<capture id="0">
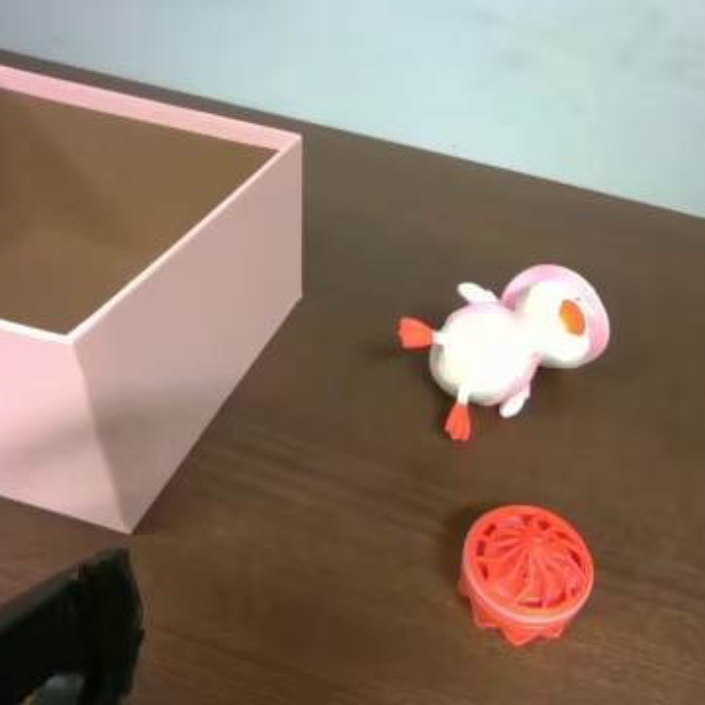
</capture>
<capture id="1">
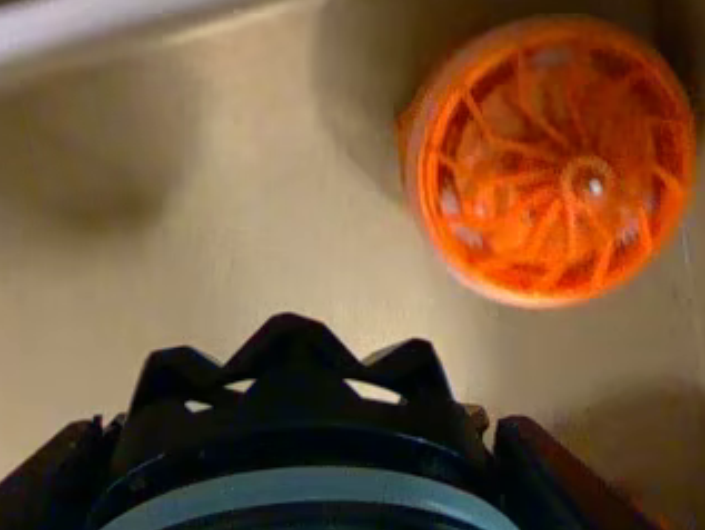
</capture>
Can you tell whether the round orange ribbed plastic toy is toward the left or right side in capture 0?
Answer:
Right.
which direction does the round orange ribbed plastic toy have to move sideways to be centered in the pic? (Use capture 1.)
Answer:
Left.
